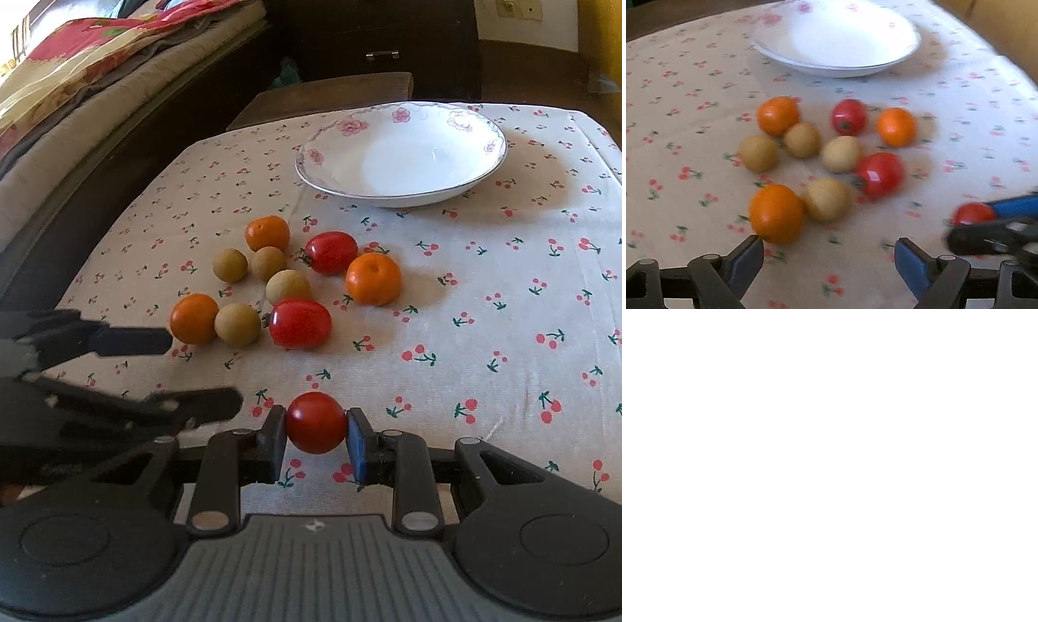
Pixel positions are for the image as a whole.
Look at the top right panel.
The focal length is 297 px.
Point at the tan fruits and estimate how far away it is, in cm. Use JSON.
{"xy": [828, 199], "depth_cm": 17.5}
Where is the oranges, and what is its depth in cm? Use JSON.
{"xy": [776, 213], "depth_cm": 16.4}
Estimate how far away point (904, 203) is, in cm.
20.6
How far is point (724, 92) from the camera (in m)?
0.263
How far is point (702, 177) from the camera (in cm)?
20.2
